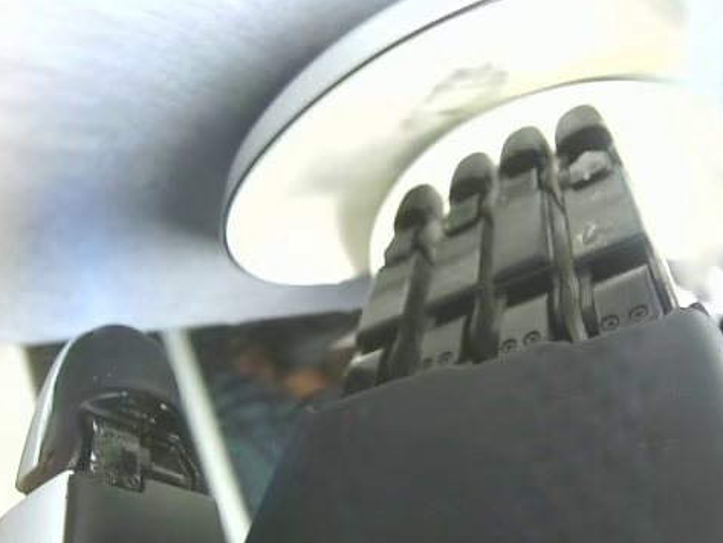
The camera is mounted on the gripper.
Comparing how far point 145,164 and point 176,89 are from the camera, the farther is point 145,164.
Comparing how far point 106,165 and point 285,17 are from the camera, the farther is point 106,165.
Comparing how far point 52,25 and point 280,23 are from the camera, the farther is point 280,23.
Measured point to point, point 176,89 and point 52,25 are 4 cm apart.
